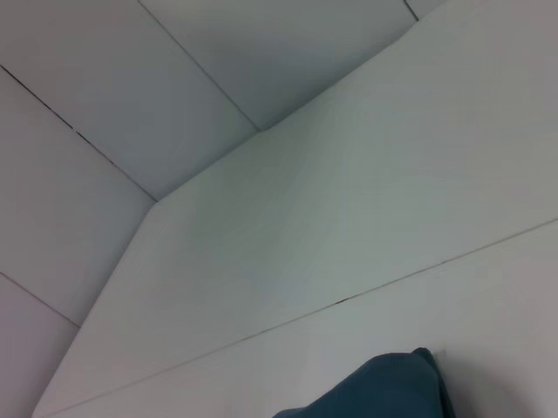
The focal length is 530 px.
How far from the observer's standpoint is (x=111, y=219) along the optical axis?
125.2cm

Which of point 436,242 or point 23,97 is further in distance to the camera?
point 23,97

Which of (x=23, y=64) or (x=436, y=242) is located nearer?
(x=436, y=242)

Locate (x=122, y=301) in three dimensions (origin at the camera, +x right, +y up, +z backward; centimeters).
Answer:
(-30.8, -17.3, -101.3)

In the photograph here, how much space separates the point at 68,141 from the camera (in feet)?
4.027

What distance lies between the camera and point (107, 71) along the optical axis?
110.5cm

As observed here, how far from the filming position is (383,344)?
17.95 inches

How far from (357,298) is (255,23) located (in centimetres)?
61.6

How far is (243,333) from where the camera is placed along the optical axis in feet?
2.053

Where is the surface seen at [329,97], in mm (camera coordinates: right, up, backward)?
(83, 210, -969)

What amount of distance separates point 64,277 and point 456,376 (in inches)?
37.29

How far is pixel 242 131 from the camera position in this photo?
3.683 ft

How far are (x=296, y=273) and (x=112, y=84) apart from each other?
708 millimetres

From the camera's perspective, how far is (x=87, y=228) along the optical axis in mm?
1200

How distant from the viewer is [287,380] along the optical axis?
512 millimetres

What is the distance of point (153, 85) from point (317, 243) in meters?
0.627
